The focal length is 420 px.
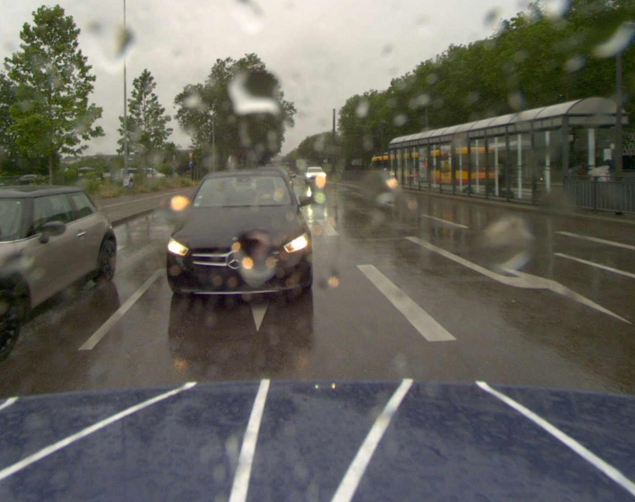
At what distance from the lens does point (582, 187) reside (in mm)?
11903

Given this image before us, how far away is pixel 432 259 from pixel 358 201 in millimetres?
11614

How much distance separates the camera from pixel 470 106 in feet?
168

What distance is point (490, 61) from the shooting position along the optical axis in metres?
41.6

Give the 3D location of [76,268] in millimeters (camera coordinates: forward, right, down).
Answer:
(4765, -2844, 221)

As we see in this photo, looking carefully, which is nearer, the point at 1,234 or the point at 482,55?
the point at 1,234

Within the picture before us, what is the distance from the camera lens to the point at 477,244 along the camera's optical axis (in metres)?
8.98

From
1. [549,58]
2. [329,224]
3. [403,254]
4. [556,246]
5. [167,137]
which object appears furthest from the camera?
[549,58]

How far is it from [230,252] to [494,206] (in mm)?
12584

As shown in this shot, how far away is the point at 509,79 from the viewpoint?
36950 mm

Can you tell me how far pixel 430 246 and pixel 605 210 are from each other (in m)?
5.49

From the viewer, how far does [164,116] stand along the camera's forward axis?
29035 mm

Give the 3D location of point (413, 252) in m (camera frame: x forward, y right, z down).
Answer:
(8.38, 1.75, -0.03)

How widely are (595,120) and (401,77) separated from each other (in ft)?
193

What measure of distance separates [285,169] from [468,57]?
4676 centimetres

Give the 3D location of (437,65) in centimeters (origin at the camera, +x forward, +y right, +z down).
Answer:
(5727, 1652, -2572)

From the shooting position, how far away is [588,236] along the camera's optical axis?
11902 mm

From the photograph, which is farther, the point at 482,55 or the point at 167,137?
the point at 482,55

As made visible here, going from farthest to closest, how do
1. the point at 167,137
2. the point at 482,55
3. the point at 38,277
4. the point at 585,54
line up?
1. the point at 482,55
2. the point at 585,54
3. the point at 167,137
4. the point at 38,277

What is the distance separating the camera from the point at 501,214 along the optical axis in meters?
13.7

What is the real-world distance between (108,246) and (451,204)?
1408 cm

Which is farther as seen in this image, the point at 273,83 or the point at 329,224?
the point at 273,83

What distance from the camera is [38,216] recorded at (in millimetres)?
4663
